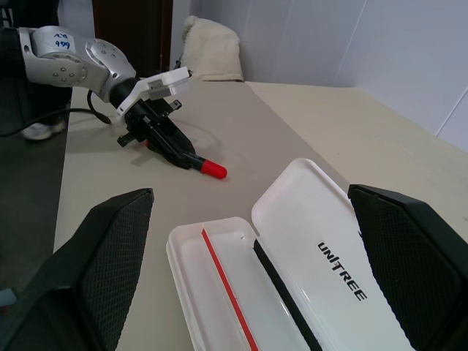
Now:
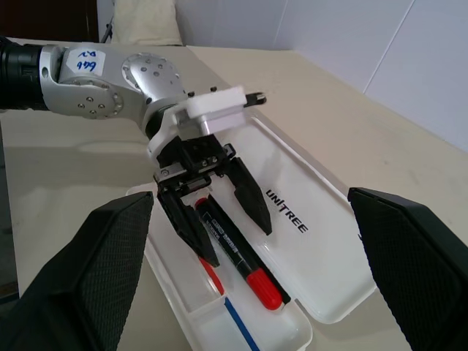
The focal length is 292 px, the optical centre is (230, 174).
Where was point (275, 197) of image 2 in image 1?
[328, 252]
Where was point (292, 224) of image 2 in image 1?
[347, 287]
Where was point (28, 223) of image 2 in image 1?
hidden
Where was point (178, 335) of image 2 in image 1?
out of view
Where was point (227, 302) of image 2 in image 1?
out of view
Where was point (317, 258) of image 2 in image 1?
[376, 336]
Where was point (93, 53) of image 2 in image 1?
moved
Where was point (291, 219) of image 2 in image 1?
[346, 281]
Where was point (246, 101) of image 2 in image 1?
moved
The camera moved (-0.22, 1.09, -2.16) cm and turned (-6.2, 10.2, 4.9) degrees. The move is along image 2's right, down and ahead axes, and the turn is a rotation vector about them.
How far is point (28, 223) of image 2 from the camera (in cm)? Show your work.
Same point in image 1: hidden, so can't triangulate
Depth ≈ 26.7 cm
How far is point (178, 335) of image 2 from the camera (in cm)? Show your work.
Same point in image 1: out of view, so can't triangulate
Depth ≈ 22.0 cm
